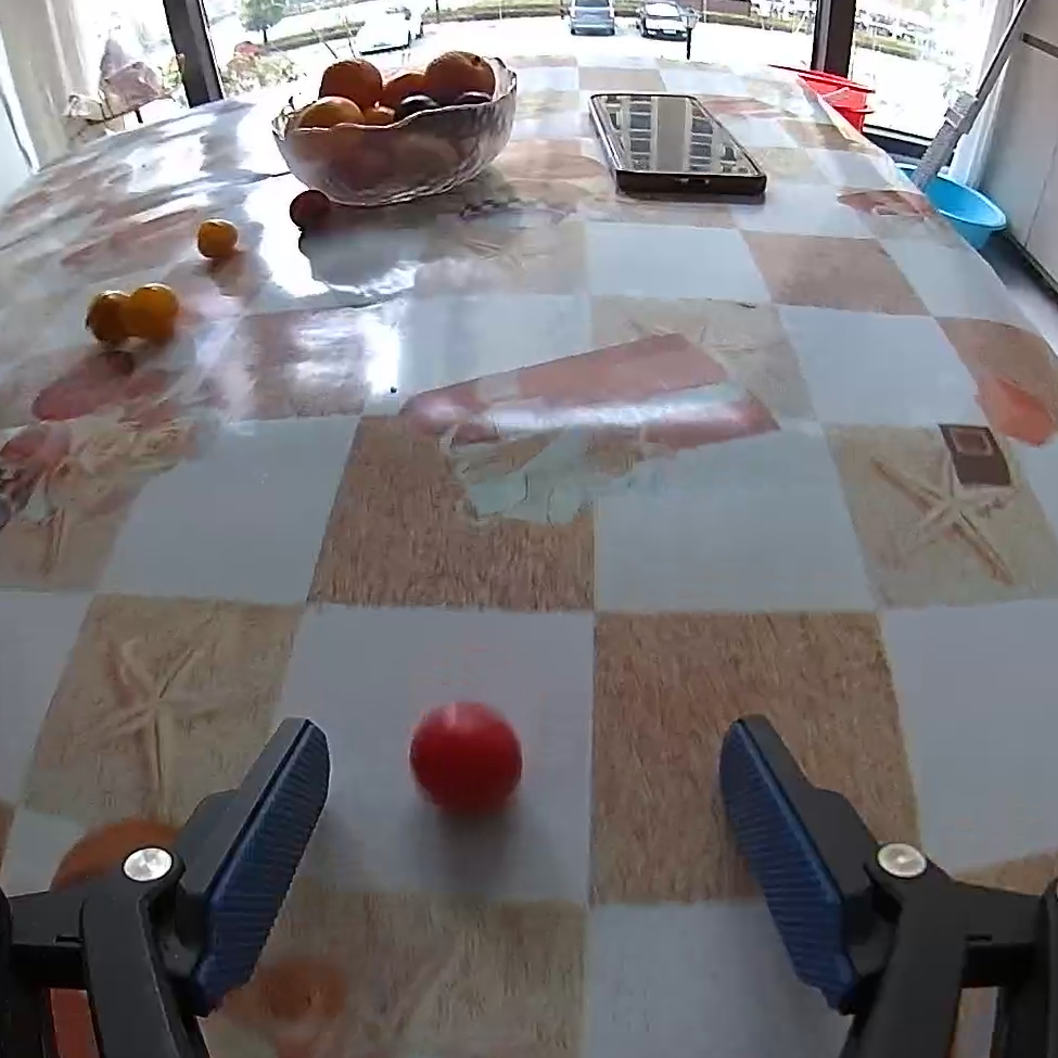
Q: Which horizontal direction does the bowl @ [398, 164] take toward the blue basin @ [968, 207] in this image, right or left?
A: right
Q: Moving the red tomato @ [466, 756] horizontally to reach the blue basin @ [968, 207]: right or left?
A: right
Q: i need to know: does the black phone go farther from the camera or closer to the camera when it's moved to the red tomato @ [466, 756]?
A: closer
